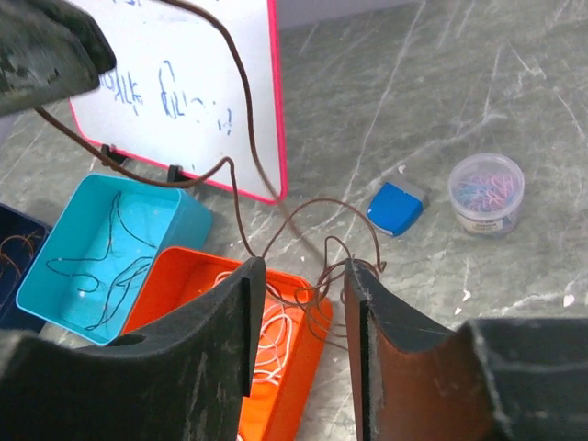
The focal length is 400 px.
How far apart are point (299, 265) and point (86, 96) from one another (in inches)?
15.69

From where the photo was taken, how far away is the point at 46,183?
0.67m

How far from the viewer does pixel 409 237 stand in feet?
1.25

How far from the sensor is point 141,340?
2.97 inches

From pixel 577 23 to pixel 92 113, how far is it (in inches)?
24.31

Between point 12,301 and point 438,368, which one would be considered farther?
point 12,301

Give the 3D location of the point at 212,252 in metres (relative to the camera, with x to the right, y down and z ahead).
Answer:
(-0.094, 0.037, 0.473)

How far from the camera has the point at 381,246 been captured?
39.0 centimetres

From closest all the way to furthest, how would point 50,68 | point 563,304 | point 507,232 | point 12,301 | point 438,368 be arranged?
1. point 438,368
2. point 50,68
3. point 563,304
4. point 507,232
5. point 12,301

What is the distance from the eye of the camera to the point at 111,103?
535mm

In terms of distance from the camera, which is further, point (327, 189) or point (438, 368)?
point (327, 189)

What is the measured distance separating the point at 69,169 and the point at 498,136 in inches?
24.79

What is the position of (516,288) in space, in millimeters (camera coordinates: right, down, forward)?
(189, 57, 325)

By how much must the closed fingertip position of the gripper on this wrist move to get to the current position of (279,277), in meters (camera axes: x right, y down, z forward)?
(-0.016, 0.034, 0.218)

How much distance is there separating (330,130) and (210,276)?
22.0 cm

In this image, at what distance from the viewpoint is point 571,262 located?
0.32 metres

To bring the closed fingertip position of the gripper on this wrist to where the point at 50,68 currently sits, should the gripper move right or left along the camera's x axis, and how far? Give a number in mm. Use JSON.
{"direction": "left", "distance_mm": 55}

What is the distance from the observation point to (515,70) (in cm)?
40.9

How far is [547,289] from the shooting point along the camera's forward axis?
12.38 inches

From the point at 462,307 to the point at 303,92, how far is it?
0.33 m

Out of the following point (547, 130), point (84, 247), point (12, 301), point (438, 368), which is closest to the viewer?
point (438, 368)

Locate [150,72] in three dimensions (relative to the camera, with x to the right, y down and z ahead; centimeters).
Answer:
(-16.1, -16.7, 45.6)

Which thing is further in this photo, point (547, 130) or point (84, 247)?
point (84, 247)

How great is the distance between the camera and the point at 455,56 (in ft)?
1.47

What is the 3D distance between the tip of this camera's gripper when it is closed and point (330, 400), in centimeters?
24.7

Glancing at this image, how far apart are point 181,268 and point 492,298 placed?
12.50 inches

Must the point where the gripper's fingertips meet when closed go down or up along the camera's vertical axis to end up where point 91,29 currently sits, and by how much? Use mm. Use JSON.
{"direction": "up", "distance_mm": 60}
